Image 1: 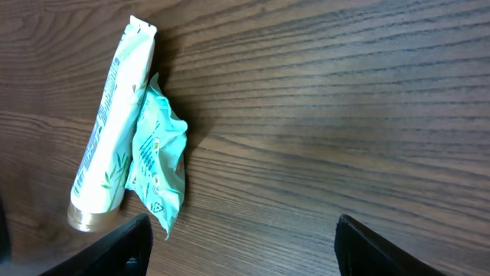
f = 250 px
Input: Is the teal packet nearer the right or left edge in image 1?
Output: Left
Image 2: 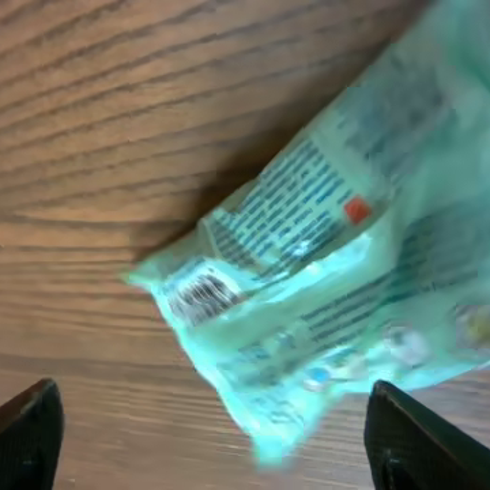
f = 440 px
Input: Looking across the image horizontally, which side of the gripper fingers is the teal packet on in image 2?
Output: Right
